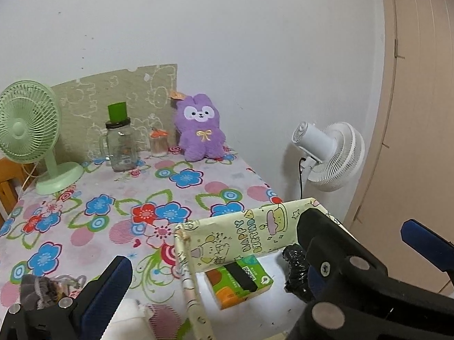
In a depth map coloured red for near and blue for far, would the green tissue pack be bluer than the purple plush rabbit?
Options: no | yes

no

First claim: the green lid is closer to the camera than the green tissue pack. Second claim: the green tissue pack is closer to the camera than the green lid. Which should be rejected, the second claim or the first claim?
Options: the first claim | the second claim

the first claim

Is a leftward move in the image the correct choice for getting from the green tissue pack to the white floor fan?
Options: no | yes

no

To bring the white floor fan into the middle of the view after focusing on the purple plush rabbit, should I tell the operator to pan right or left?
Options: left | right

right

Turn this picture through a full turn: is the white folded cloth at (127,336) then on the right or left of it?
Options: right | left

left

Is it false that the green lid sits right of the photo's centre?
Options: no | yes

yes

